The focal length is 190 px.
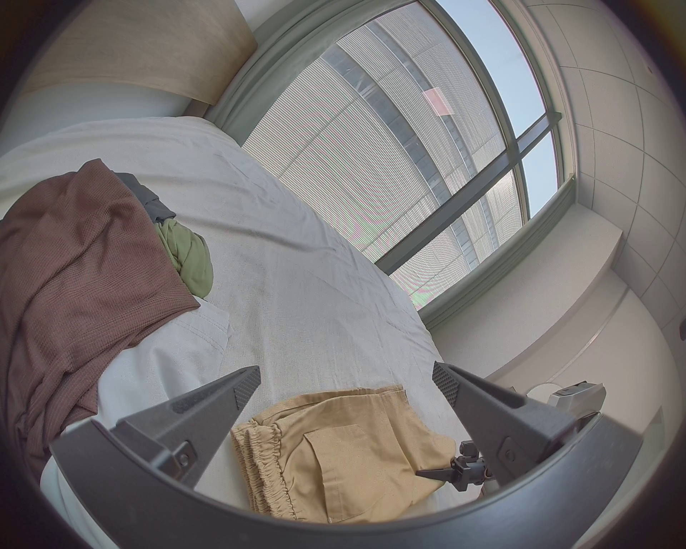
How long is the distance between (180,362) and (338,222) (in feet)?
3.976

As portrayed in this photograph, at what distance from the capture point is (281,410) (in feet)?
0.587

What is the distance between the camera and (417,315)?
1378 mm

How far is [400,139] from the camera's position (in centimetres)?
99.7

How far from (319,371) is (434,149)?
1.450 m

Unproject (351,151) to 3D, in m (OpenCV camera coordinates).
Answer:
(0.056, -0.756, 1.008)

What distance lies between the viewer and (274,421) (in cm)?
15.8

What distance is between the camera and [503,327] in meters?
1.473

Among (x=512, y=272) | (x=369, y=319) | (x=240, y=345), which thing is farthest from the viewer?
(x=512, y=272)

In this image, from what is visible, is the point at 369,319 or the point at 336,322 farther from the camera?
the point at 369,319

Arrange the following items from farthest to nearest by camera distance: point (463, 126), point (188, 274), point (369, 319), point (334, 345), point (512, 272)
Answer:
point (512, 272)
point (463, 126)
point (369, 319)
point (334, 345)
point (188, 274)

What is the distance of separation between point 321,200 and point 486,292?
196.3cm

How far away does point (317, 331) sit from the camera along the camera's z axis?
1.246 ft

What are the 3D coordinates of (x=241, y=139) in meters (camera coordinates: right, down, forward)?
(-0.540, -0.726, 0.776)

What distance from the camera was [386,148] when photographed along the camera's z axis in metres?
1.028

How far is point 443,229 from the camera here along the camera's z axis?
4.422 feet

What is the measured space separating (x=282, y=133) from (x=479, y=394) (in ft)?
4.064

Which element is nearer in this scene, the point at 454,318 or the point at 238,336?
the point at 238,336

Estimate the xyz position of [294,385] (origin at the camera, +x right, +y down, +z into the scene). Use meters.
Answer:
(-0.073, 0.168, 0.252)

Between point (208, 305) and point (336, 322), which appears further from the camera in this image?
point (336, 322)

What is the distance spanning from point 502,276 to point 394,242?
1402mm

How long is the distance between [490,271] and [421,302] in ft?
2.564

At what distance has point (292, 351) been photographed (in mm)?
294
